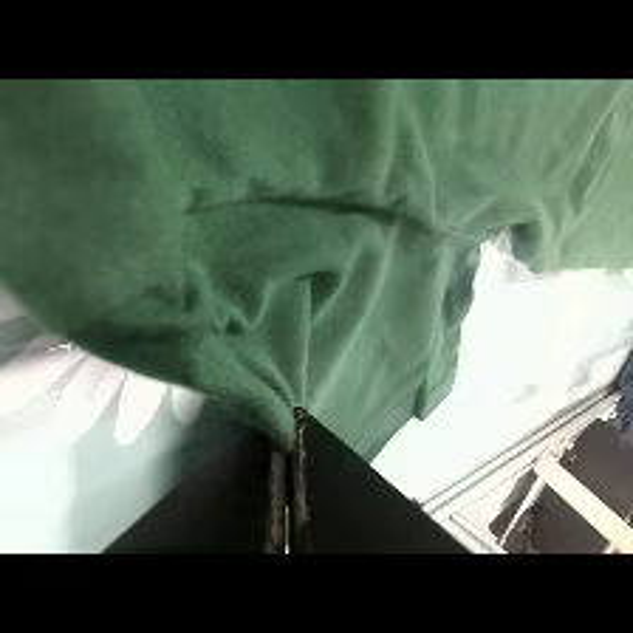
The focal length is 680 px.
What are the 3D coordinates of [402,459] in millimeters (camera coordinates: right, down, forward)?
(56, 69, 355)

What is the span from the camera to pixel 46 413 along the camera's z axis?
157 mm

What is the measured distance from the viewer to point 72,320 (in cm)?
14.7

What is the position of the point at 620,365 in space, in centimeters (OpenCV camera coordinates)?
(31.5, 3.7, 65.9)

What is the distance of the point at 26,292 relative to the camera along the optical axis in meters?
0.137

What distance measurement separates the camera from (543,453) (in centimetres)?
56.7

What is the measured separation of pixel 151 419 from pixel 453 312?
0.156 metres

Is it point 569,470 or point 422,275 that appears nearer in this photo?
point 422,275

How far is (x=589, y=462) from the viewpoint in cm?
59.1

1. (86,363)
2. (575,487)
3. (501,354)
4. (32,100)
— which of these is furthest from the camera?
(575,487)

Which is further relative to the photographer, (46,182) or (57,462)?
(57,462)

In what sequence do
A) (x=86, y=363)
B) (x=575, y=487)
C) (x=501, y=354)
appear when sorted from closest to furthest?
(x=86, y=363)
(x=501, y=354)
(x=575, y=487)

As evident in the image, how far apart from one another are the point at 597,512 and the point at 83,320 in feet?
1.755

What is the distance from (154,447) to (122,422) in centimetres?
1.8

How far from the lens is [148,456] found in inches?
7.56

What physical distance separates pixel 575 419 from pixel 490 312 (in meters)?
0.314

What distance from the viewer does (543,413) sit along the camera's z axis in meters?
0.533

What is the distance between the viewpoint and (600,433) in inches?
23.85

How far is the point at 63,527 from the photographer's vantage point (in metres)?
0.182

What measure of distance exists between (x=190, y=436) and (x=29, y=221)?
0.092m

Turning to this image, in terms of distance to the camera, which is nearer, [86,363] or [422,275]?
[86,363]

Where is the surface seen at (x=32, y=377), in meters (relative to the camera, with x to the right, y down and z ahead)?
(-0.058, 0.011, 0.149)
